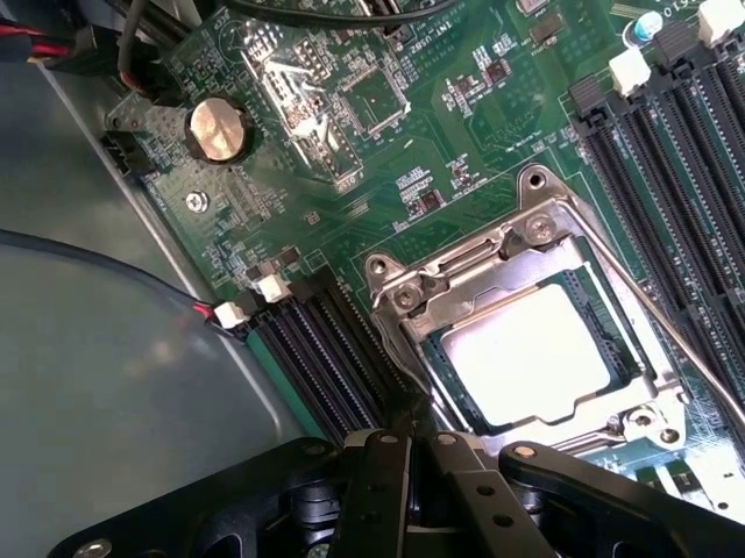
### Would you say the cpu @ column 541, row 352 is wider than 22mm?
Yes.

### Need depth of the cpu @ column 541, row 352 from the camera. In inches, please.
5.6in.

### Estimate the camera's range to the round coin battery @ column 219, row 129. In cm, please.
15.0cm.

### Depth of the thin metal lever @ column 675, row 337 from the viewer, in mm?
135mm.

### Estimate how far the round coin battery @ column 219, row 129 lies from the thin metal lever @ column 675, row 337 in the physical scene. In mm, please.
156mm.

